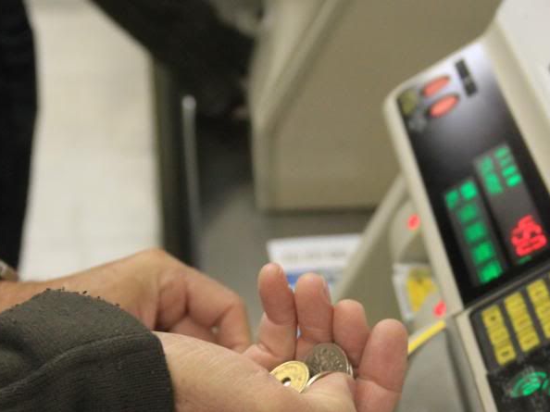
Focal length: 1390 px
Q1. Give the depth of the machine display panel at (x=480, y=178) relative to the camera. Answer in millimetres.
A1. 868 mm.

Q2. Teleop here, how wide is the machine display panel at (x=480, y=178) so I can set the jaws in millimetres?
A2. 69 mm.

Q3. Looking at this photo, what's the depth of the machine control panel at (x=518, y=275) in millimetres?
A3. 811 mm.

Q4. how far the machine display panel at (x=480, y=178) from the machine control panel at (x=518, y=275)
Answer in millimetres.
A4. 86 mm.

